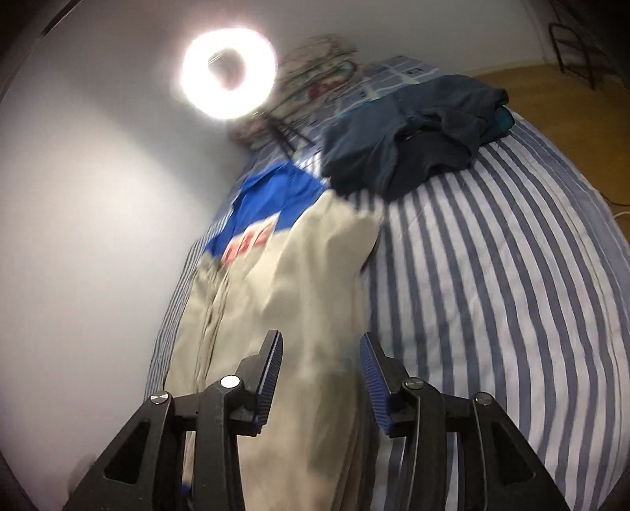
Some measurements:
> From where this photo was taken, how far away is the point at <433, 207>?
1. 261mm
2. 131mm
1
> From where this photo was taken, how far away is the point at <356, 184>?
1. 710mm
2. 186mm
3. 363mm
3
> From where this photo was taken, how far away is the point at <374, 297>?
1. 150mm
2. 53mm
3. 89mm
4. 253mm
4
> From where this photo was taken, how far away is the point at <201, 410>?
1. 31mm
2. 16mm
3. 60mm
3
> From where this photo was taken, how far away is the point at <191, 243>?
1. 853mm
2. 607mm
1
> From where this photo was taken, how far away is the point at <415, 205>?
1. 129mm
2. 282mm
2
